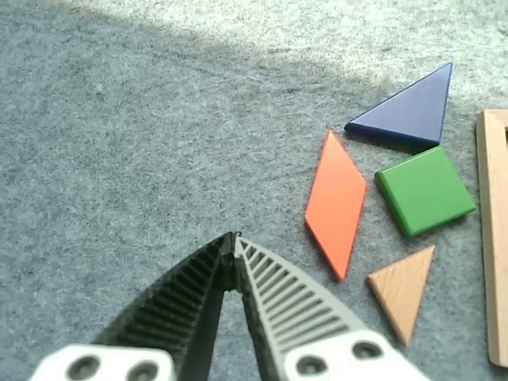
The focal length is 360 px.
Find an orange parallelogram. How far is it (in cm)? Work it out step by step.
Location: (335, 203)
Endpoints: (308, 198), (360, 211)
Size in pixels = √((360 - 308)² + (211 - 198)²) = 54 px
True size ≈ 2.6 cm
Depth = focal length × true size / size in pixels = 360 × 2.6 / 54 = 17.3 cm
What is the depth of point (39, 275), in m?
0.189
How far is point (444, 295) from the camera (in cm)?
17.1
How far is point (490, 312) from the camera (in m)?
0.163
